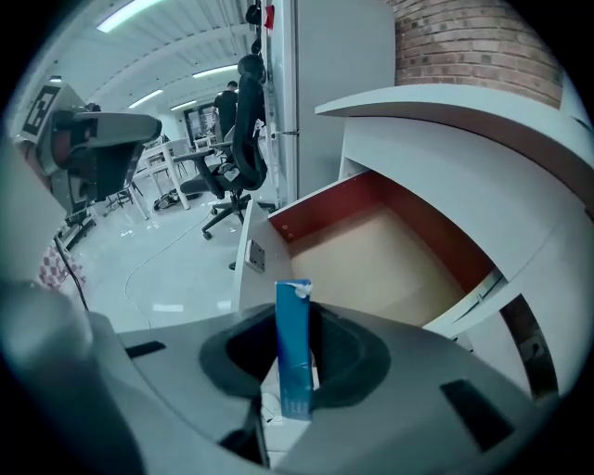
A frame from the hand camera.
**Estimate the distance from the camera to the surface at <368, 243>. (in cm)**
27.6cm

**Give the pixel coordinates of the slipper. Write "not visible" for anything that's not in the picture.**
not visible

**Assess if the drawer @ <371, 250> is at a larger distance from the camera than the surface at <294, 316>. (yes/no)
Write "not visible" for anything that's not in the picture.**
yes

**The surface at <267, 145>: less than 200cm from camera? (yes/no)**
yes

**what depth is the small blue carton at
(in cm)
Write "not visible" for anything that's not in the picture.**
8.1cm

